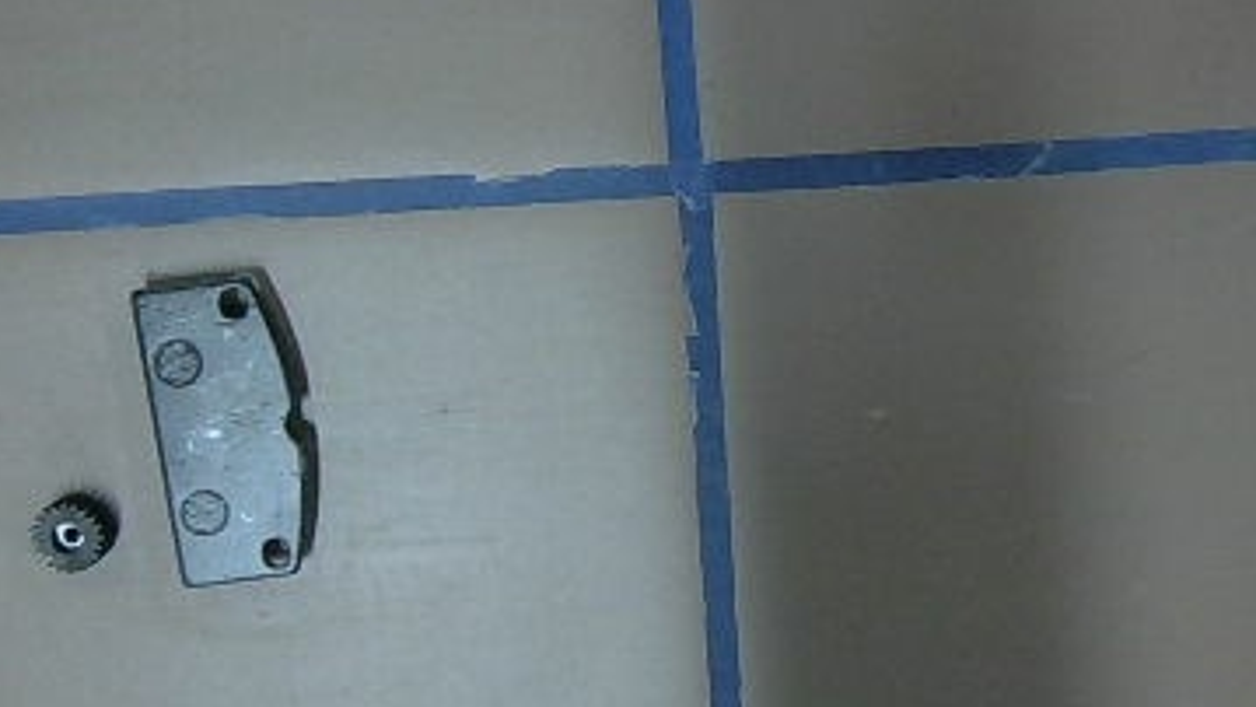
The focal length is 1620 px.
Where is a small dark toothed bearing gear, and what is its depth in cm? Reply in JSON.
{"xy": [75, 530], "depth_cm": 47.7}
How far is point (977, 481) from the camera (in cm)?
49.7
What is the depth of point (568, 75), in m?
0.47
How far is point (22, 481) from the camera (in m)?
0.48
